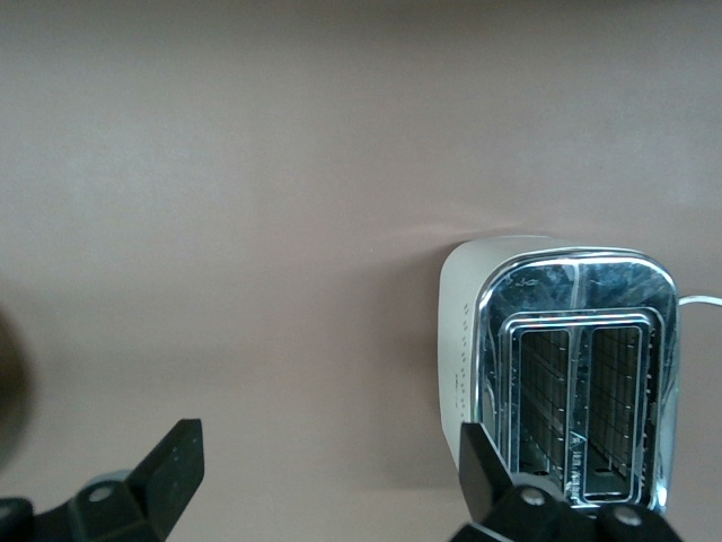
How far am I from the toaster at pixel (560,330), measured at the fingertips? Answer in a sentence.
That's about 23.2 centimeters.
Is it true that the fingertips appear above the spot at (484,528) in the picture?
Yes.
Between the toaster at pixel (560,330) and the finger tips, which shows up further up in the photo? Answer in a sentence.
The toaster at pixel (560,330) is further up in the photo.
